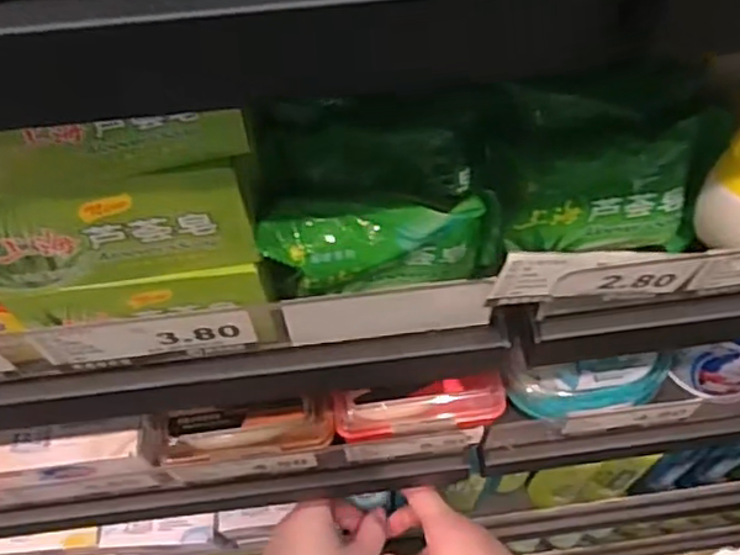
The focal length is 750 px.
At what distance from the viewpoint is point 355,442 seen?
510mm

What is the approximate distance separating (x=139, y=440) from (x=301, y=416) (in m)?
0.10

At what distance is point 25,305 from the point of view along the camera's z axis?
297mm

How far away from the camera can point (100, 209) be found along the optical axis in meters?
0.25

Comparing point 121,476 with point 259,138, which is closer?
point 259,138

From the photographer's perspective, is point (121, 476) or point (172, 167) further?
point (121, 476)

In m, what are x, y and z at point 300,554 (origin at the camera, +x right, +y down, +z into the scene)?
(-0.049, 0.195, 0.538)

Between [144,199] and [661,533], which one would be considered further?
[661,533]

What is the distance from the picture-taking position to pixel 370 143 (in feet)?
1.10

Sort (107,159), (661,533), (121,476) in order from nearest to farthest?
(107,159)
(121,476)
(661,533)

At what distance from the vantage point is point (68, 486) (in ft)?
1.61

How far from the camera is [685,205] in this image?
1.114 ft

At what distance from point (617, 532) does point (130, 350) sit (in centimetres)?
87.5

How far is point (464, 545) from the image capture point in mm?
515

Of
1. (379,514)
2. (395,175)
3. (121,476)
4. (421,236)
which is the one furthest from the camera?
(379,514)

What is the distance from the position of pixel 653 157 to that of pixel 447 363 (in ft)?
0.71

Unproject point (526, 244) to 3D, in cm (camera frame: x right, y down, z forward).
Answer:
(7.1, -1.5, 34.1)

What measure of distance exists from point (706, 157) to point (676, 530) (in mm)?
848

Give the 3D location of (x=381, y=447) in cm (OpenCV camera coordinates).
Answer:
(0.8, 11.2, 50.2)

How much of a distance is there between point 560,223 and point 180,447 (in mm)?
296

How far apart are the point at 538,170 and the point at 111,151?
0.17 metres

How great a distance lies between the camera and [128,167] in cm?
23.4

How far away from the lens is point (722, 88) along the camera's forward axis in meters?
0.33
